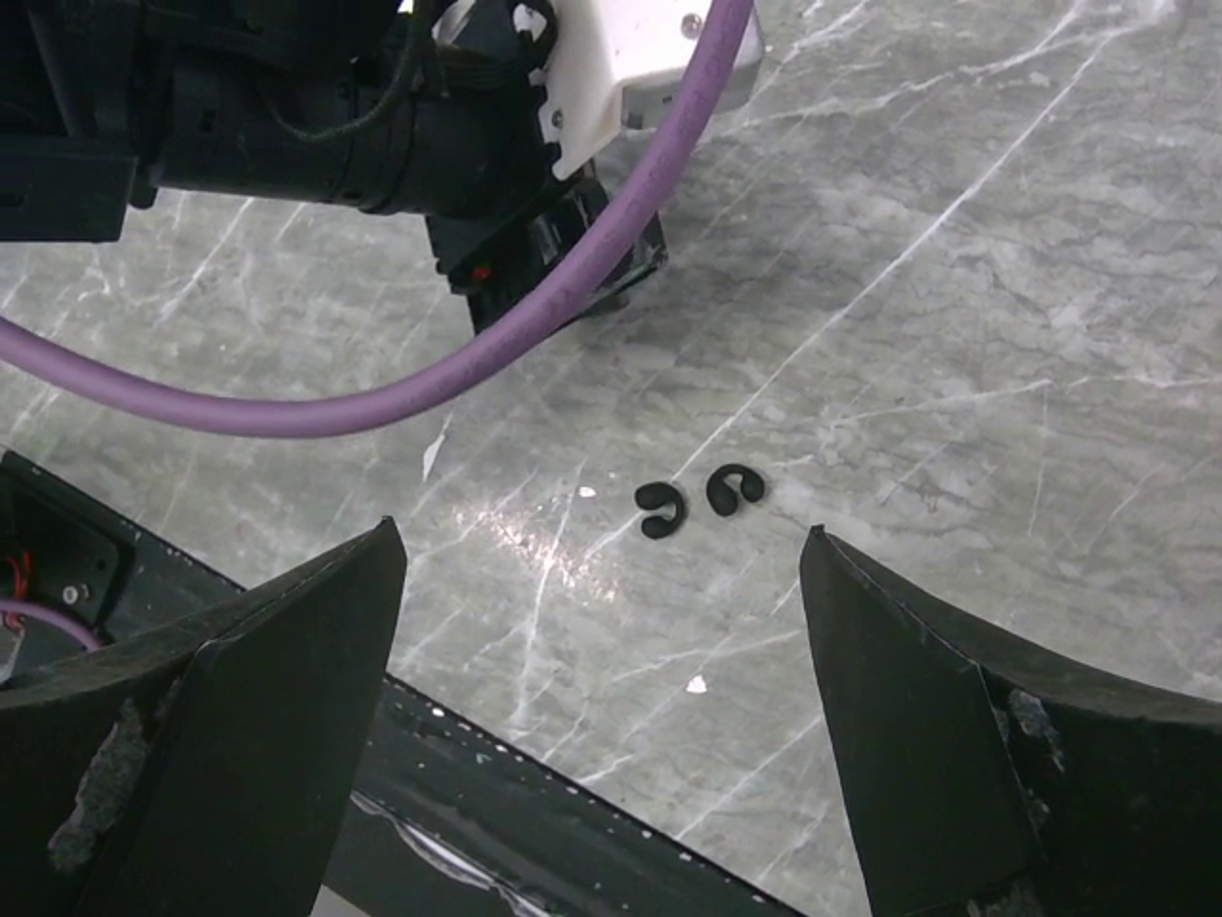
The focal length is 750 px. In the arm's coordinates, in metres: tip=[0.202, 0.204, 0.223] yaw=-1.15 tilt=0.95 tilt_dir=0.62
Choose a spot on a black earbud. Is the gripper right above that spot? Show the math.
Black earbud: at (722, 501)
Spot straight below the gripper: (736, 514)
Error right in the picture ≈ -0.007 m
Error up in the picture ≈ 0.006 m
Picture right, in the arm's axes = (cos(yaw), sin(yaw)) = (cos(-1.15), sin(-1.15)) = (0.408, -0.913)
Picture up, in the arm's axes = (-sin(yaw), cos(yaw)) = (0.913, 0.408)
Move = error right × picture right + error up × picture up = -0.007 × (0.408, -0.913) + 0.006 × (0.913, 0.408) = (0.003, 0.009) m
Goal = tip + move = (0.202, 0.204) + (0.003, 0.009) = (0.205, 0.213) m
Distance to move = √(0.003² + 0.009²) = 0.009 m
Lined up (within 0.02 m)? 0.009 < 0.02, so yes
